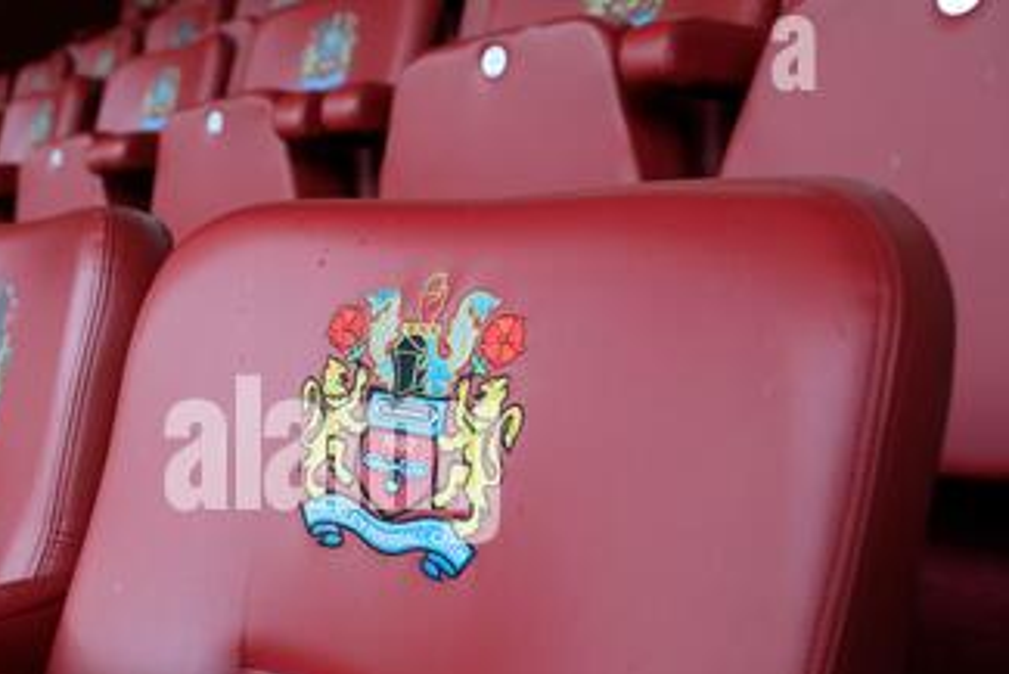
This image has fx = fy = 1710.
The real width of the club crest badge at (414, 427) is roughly 118 millimetres.
